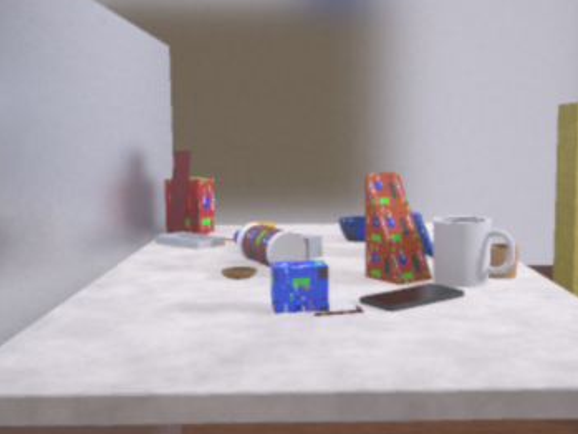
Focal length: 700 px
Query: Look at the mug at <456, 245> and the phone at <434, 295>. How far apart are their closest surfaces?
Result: About 1.0 in.
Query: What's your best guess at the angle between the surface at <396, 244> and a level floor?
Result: About 65°.
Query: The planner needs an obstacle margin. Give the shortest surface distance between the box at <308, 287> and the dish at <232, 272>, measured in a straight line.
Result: About 6.7 in.
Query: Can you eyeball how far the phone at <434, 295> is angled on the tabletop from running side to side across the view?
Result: About 34°.
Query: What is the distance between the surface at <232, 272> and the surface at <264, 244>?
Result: About 2.7 in.
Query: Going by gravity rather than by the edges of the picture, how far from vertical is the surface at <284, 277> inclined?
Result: About 0°.
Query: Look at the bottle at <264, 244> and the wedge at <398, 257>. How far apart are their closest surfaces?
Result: About 4.4 in.
